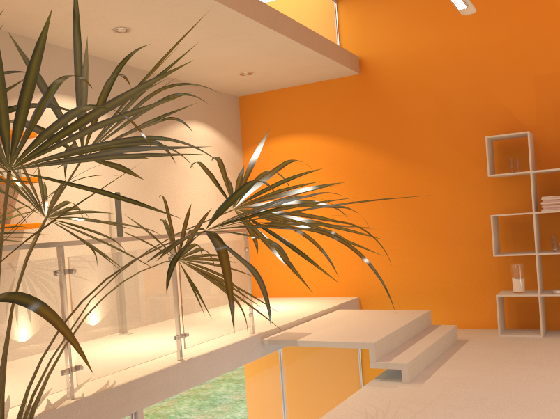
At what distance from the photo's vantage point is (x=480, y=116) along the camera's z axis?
21.6ft

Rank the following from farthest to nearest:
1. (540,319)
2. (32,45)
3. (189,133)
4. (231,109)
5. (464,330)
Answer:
(231,109)
(189,133)
(464,330)
(540,319)
(32,45)

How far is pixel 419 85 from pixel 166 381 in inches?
173

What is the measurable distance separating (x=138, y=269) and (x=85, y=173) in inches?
75.8

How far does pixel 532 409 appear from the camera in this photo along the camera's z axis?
3812 millimetres

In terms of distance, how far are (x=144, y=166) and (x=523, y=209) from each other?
3912 mm

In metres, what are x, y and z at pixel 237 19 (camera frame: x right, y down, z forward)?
(-0.35, -1.54, 5.08)

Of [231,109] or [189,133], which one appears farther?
[231,109]

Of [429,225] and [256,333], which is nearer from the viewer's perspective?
[256,333]

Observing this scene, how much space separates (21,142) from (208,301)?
318cm

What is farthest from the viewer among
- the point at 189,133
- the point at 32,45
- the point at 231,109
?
the point at 231,109

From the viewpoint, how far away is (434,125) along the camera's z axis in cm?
682

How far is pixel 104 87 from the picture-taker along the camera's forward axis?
6.61 ft

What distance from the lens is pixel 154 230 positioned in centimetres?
636

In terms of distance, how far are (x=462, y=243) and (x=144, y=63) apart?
12.5 feet

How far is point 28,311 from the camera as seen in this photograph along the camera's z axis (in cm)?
324

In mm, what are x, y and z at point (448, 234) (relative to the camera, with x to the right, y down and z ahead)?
(1837, 279, 6749)

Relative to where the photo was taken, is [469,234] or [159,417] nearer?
[159,417]

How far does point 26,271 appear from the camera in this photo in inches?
128

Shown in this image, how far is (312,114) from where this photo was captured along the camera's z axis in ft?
24.7

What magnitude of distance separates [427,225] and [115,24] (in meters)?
3.86

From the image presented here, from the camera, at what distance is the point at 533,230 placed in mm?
6334

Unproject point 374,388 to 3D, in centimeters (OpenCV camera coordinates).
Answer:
(70, 133, 454)
